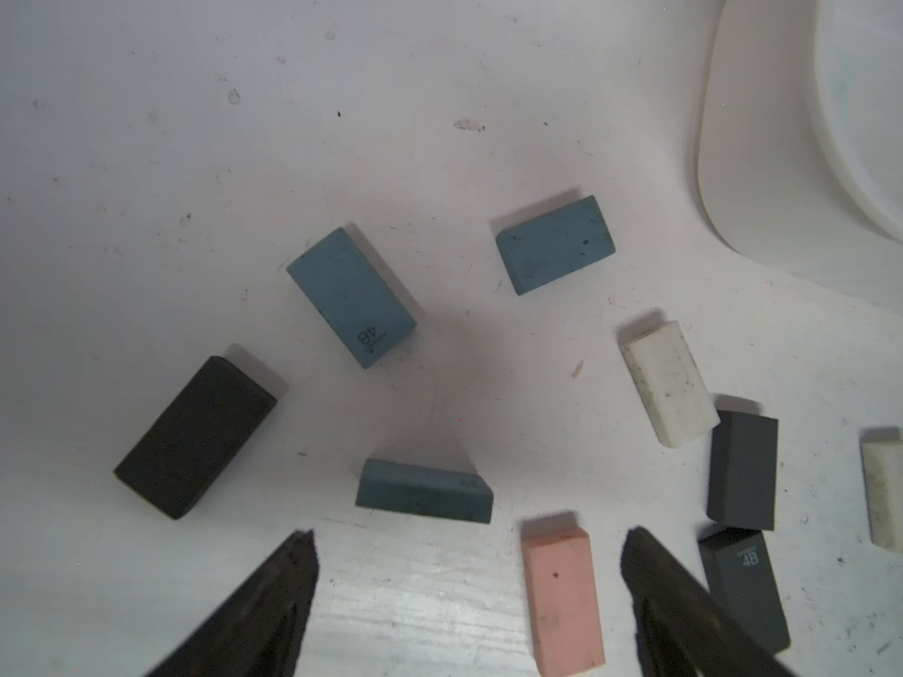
Move the end effector until it points at the pink eraser at 563,598 — how far in each direction, sideways and vertical? I need it in inches.
Answer:
The move is 1.4 inches right and 2.3 inches down.
The blue eraser at 422,490 right of the gripper? Yes or no?
Answer:
no
What advance is still needed to bring the fingertips level with the blue eraser at 422,490? I need it in inches.
Answer:
I'd say 1.0 inches.
What's the camera depth reading for the pink eraser at 563,598? I need it in inches.
Answer:
About 5.5 inches.
